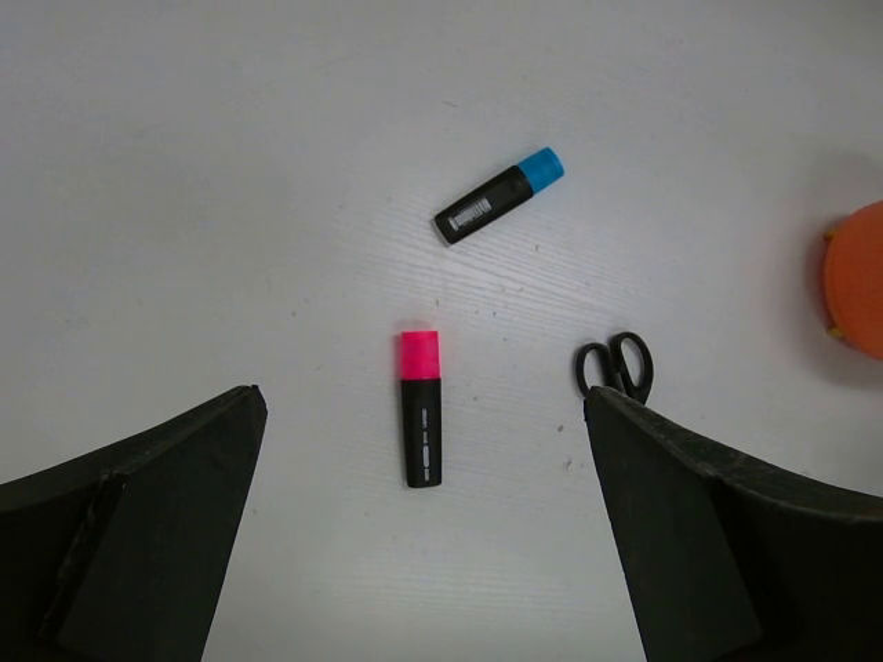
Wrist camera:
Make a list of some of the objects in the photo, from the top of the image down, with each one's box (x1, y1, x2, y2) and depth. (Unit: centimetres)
blue highlighter: [435, 148, 564, 244]; 38.7 cm
orange round container: [824, 201, 883, 360]; 43.8 cm
pink highlighter: [400, 331, 442, 488]; 35.7 cm
black scissors: [574, 332, 654, 404]; 40.7 cm

